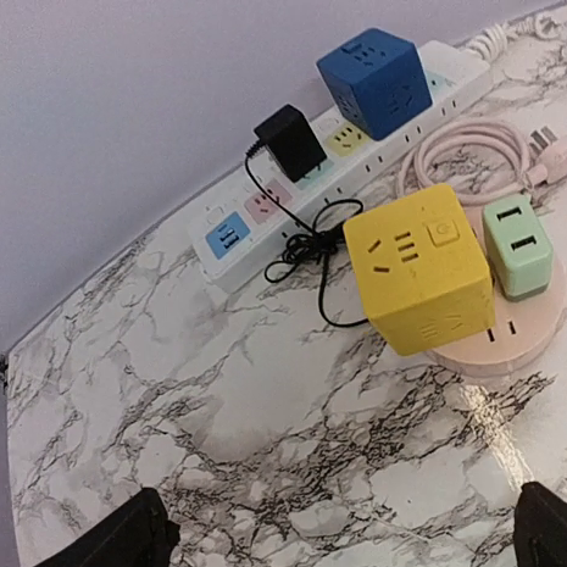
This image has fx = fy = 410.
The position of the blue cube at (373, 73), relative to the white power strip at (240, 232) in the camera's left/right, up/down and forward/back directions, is 101 mm to the right, 103 mm up and 60 mm back.
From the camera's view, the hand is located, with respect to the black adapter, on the right.
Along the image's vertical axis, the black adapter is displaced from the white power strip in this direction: up.
